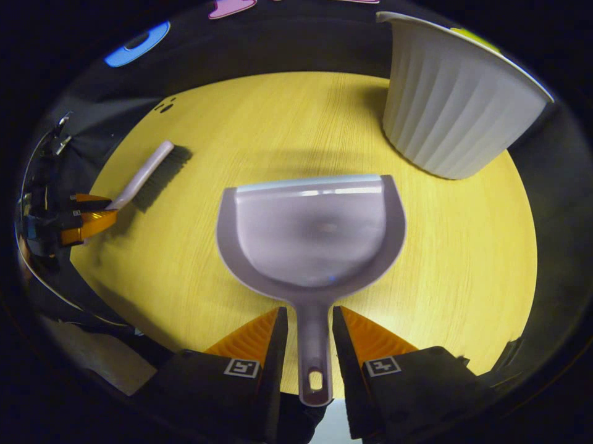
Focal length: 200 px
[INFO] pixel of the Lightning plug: no Lightning plug visible
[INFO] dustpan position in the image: 312,235
